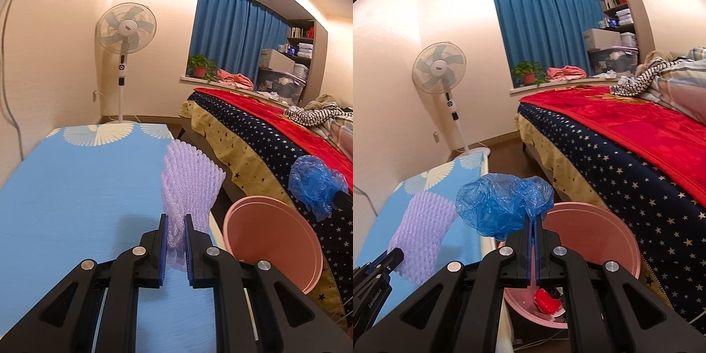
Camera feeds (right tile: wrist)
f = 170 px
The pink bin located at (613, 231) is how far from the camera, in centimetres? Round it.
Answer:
Around 29 cm.
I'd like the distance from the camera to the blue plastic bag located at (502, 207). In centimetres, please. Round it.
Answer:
Around 13 cm.
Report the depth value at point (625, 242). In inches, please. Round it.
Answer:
Around 10 in.
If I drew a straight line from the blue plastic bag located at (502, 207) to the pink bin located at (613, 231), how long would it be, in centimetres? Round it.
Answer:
Around 26 cm.
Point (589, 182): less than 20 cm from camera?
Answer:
No.
